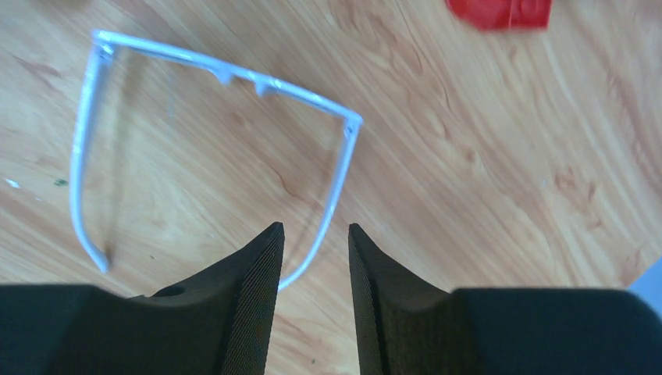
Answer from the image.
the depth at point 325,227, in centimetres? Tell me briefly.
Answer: Along the camera's viewing axis, point 325,227 is 25.9 centimetres out.
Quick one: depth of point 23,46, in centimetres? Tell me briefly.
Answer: From where the picture was taken, point 23,46 is about 18.6 centimetres away.
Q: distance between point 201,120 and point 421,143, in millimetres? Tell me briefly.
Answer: From point 201,120 to point 421,143 it is 160 millimetres.
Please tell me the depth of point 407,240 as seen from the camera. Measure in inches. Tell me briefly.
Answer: Point 407,240 lies at roughly 11.0 inches from the camera.
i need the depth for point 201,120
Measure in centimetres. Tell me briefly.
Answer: From the lens, point 201,120 is about 21.8 centimetres away.
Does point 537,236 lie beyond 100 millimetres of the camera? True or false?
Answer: True
